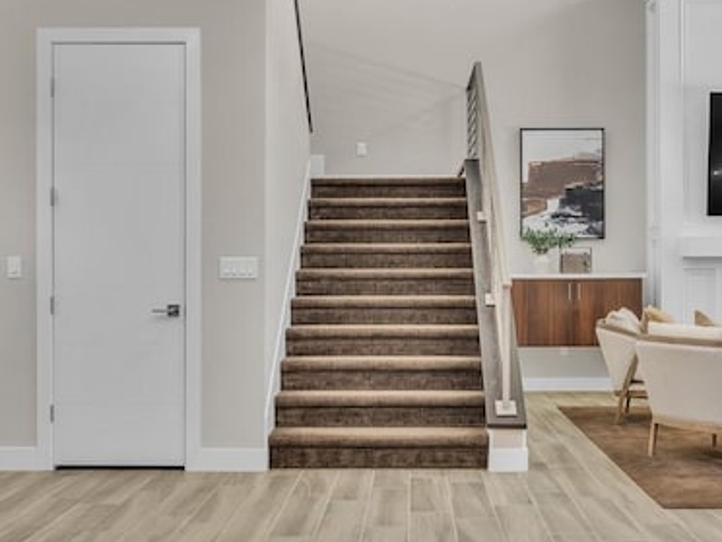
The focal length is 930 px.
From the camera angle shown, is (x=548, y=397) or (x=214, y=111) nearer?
(x=214, y=111)

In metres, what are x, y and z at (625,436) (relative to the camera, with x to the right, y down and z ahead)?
(1.82, 1.13, 6.36)

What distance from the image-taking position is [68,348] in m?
5.56

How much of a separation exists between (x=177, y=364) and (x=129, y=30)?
1982mm

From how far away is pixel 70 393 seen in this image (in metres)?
5.56

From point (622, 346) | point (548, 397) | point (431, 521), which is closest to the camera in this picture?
point (431, 521)

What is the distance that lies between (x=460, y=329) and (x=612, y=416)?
5.78ft

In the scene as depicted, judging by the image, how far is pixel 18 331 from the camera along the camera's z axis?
5582 millimetres

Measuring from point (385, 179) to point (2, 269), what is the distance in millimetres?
3481

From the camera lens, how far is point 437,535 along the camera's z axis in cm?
411

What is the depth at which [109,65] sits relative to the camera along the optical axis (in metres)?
5.53

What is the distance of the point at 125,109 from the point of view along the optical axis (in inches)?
218

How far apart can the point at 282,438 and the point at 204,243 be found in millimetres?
1228

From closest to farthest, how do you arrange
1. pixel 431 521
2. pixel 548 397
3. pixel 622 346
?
pixel 431 521
pixel 622 346
pixel 548 397

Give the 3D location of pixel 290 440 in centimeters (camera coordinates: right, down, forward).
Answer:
(-41, 99, 550)

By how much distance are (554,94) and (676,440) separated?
3.87 meters

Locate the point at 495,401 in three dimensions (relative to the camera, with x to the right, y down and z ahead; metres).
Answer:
(0.80, 0.77, 5.48)

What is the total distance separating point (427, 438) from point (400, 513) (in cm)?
104

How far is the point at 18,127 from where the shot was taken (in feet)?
18.3

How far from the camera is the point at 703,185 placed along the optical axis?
817 centimetres

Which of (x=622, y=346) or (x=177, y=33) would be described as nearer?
(x=177, y=33)

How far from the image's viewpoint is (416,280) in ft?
22.3

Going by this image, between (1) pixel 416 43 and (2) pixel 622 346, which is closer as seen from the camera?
(2) pixel 622 346
